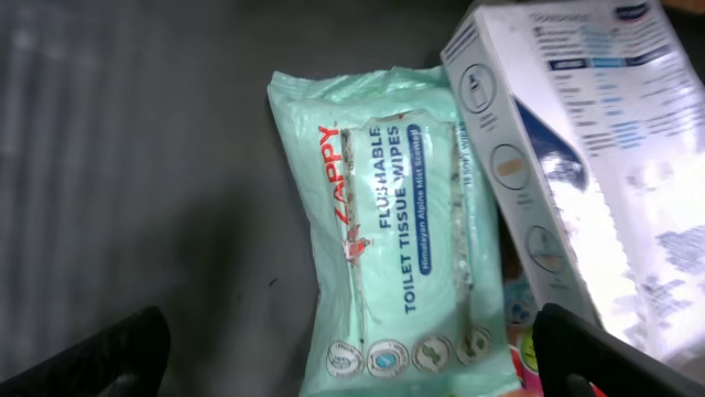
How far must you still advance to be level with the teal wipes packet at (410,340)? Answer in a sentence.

Moving straight along its axis, the tool tip reaches the level of the teal wipes packet at (410,340) after 2.0 cm.

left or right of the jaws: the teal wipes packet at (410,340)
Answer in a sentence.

Relative to the end effector, the teal wipes packet at (410,340) falls on the right.

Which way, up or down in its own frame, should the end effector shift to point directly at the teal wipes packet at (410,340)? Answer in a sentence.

In the end effector's frame, pointing straight at the teal wipes packet at (410,340) requires the gripper to move down.

